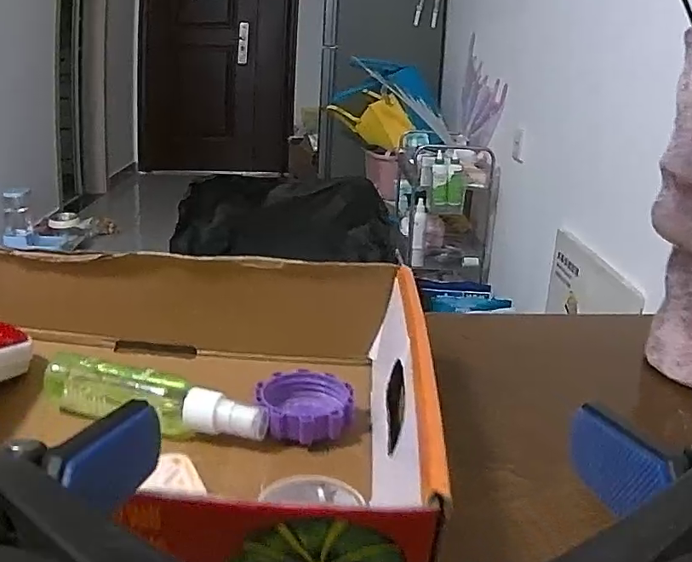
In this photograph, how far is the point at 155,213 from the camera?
363.0cm

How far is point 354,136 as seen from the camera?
9.470 feet

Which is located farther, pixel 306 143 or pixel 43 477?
pixel 306 143

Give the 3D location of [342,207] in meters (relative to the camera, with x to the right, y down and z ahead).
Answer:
(-0.008, -0.175, 1.504)

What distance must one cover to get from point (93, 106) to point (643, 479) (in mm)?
4121

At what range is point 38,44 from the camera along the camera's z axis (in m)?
2.833

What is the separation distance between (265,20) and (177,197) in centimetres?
152.1

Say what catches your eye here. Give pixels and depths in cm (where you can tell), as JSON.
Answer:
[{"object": "purple ridged cap", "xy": [305, 404], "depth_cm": 33.6}, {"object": "brown worktop", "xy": [546, 410], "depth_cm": 37.9}, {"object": "clear green spray bottle", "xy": [145, 391]}, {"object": "clear round lid", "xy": [313, 491]}, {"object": "cardboard box", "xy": [231, 300], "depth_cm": 41.4}]

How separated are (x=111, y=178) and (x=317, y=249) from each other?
339.6 cm

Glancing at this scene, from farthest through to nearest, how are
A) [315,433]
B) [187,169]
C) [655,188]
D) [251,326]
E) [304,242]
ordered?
[187,169] → [304,242] → [655,188] → [251,326] → [315,433]

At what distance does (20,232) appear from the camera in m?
2.648

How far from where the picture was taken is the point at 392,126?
250.5cm

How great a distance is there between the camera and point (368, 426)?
1.167ft

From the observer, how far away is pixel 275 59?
14.797 feet

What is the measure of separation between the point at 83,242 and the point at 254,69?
2.236 meters

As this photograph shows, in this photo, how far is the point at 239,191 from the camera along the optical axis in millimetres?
1511

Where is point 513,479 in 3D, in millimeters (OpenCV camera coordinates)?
(87, 105, 313)

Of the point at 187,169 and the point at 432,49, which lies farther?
the point at 187,169
